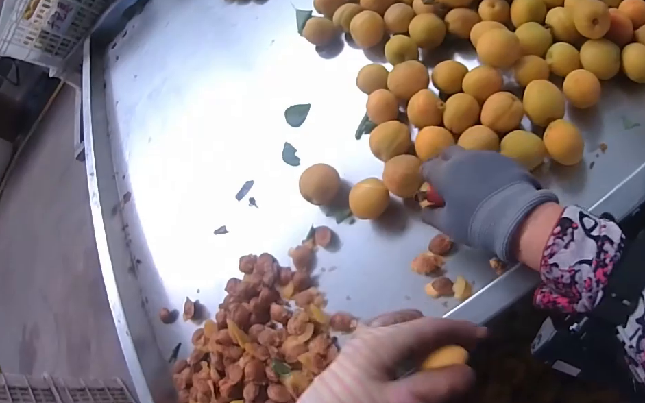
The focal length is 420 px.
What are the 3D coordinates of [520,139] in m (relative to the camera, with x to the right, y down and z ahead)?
(0.188, -0.062, 0.370)

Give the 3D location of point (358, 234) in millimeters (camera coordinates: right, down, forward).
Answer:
(39, 36, 456)

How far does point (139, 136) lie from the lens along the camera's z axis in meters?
0.69

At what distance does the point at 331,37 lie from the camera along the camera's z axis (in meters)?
0.55

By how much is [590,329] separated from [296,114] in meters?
0.42

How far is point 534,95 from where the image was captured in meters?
0.37

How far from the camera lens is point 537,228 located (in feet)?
0.89

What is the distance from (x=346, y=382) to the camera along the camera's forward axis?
0.25 metres

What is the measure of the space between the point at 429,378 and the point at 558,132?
264 mm

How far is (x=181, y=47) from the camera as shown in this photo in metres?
0.73

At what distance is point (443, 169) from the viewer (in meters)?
0.32

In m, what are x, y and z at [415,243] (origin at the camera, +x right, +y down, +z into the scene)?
(0.096, 0.043, 0.426)

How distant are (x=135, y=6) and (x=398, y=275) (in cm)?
91.0

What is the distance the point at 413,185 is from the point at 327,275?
13.9cm

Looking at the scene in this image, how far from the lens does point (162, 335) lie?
0.54 meters

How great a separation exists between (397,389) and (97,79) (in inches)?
34.70

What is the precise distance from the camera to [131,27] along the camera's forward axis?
0.87 metres
